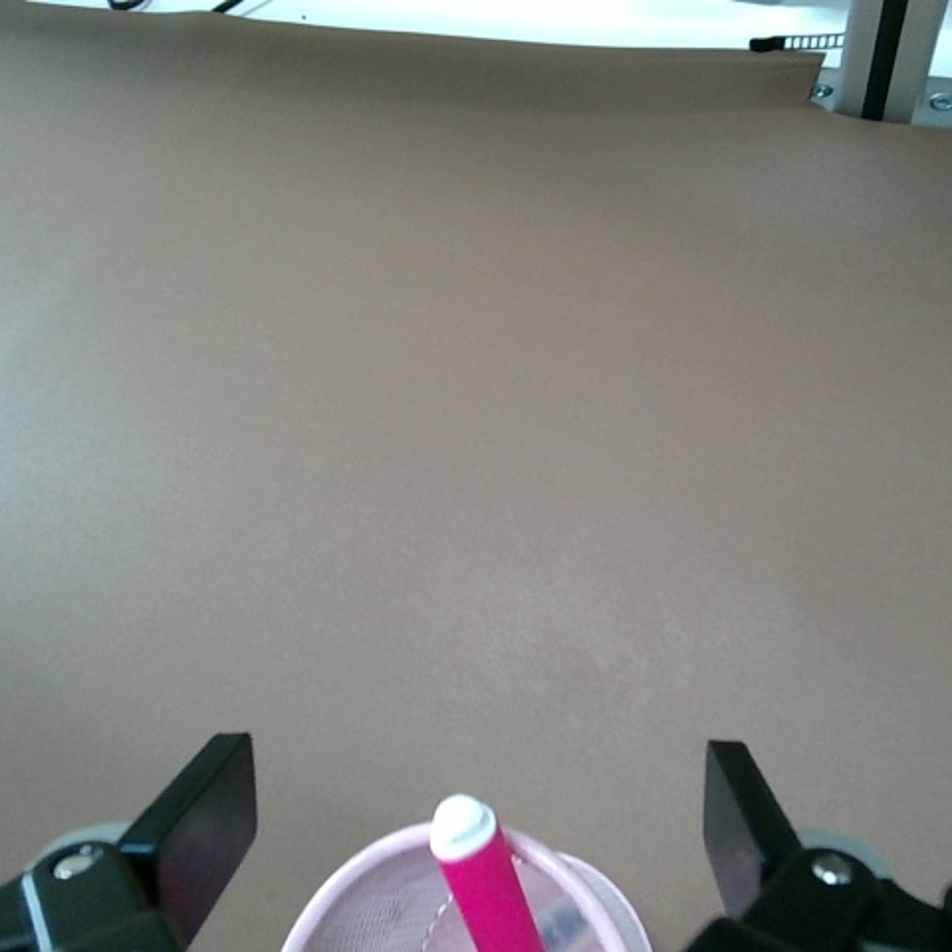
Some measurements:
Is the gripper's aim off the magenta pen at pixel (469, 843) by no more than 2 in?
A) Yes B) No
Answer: A
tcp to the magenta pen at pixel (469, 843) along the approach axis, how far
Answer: 0.6 cm
